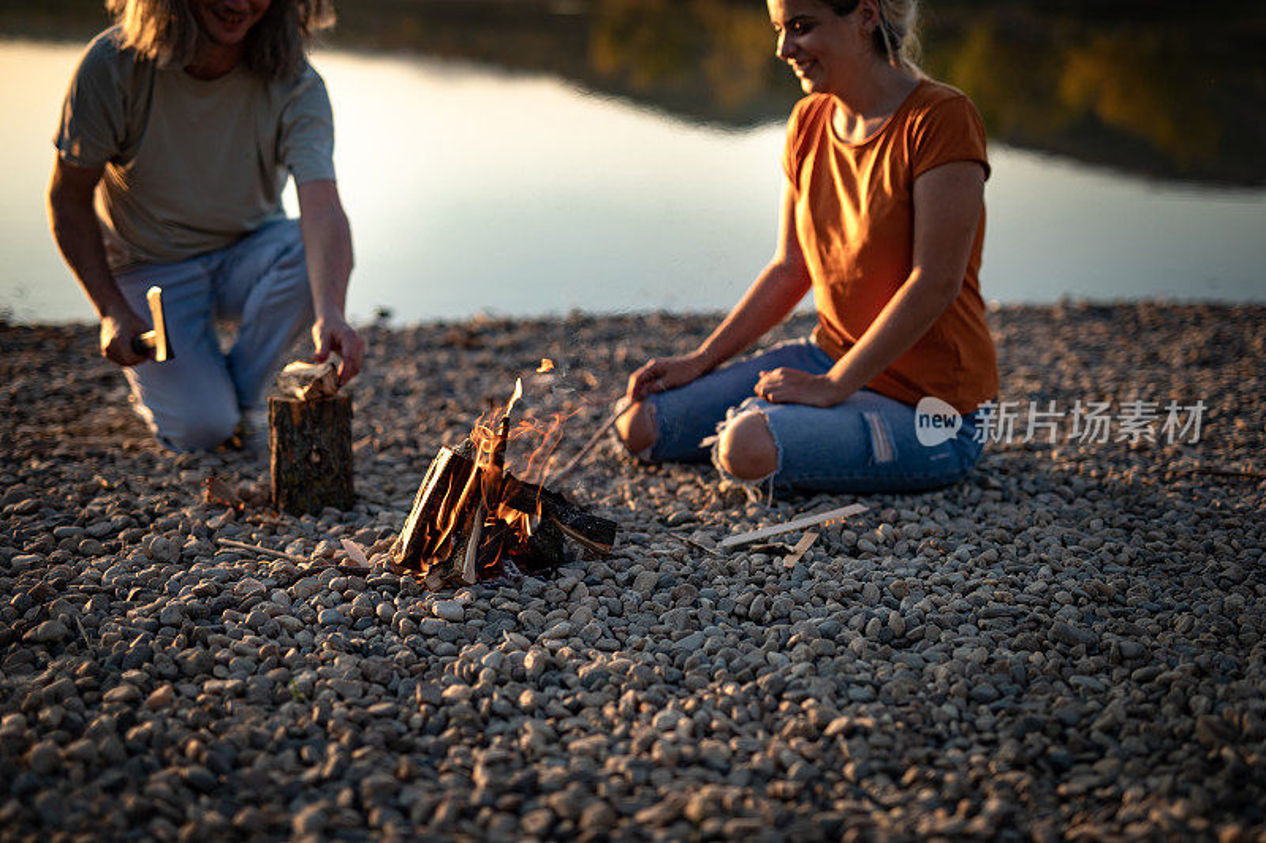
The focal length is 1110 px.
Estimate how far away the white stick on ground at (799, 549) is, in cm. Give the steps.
Edge pixels: (815, 531), (783, 566)
Physical size ~ 13.3 cm
Apparent size = sqrt((815 - 783)**2 + (566 - 531)**2) = 47 px
Distance = focal length * physical size / apparent size = 1110 * 13.3 / 47 = 314.1 cm
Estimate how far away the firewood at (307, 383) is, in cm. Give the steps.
Edge pixels: (276, 381), (337, 381)
Physical size ~ 17.7 cm
Apparent size = 337 - 276 = 61 px
Distance = focal length * physical size / apparent size = 1110 * 17.7 / 61 = 322.1 cm
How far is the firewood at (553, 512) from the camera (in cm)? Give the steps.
Edge pixels: (504, 485), (614, 541)
Physical size ~ 33.6 cm
Apparent size = sqrt((614 - 504)**2 + (541 - 485)**2) = 123 px
Distance = focal length * physical size / apparent size = 1110 * 33.6 / 123 = 303.2 cm
